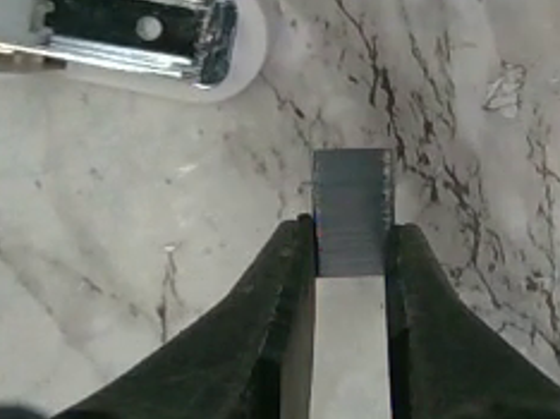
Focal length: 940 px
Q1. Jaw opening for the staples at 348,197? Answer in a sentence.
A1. Side to side, the width of the staples at 348,197 is about 0.5 in.

